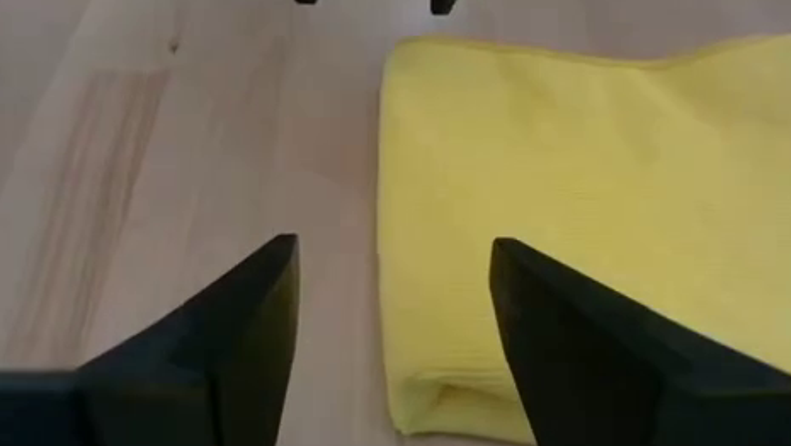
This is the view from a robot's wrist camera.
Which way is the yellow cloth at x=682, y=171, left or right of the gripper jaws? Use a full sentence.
In this image, the yellow cloth sits on the gripper's right.

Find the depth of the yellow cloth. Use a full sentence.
The range from the camera to the yellow cloth is 0.216 m.

